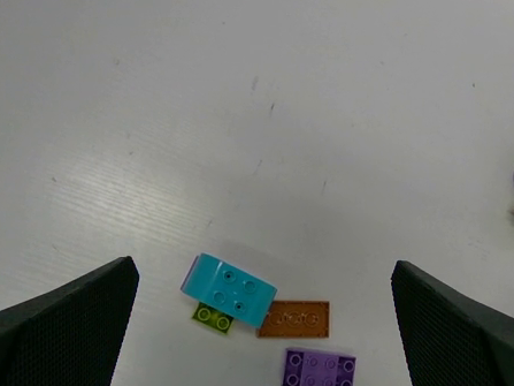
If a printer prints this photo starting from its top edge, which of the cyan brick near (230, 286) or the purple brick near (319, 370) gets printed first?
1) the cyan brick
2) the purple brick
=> 1)
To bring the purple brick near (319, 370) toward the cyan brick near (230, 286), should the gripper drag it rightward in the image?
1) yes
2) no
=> 2)
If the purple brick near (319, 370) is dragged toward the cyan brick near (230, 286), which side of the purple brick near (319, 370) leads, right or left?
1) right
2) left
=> 2)
